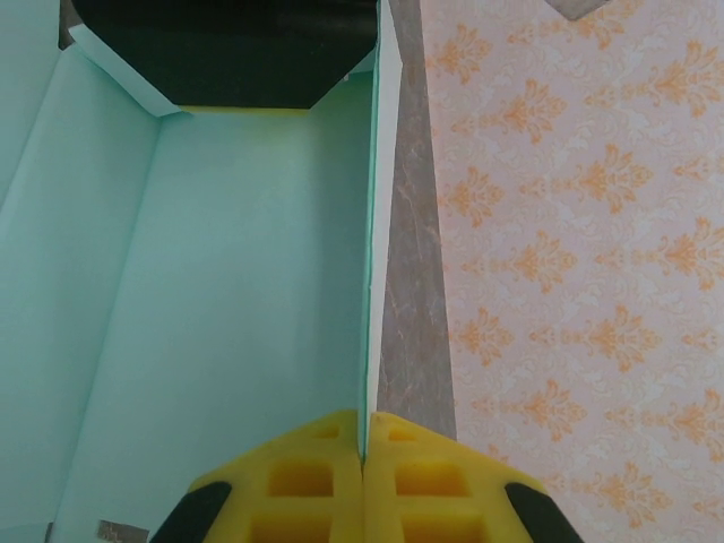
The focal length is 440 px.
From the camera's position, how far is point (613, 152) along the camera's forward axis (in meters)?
0.385

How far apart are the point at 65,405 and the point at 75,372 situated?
0.034 ft

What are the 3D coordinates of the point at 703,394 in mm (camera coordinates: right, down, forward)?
(282, 106, 367)

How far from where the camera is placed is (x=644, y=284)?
38.1cm

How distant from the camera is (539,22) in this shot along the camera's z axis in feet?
1.329

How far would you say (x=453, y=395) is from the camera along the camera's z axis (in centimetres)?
46.4

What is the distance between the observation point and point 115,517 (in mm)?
140

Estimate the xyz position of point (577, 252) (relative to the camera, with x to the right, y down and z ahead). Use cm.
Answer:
(19.4, -1.4, 40.4)

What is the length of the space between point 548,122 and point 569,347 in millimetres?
211

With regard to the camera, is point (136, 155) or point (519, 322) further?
point (519, 322)

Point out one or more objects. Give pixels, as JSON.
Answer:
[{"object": "box", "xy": [371, 283]}]

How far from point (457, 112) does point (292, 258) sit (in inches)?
14.22

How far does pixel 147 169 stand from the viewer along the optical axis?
0.545ft

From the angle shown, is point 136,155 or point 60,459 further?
point 136,155

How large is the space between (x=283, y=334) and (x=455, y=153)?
14.29 inches

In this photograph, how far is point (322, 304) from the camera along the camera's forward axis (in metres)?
0.132

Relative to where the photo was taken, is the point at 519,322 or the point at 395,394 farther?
the point at 519,322

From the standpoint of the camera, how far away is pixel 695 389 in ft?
1.212
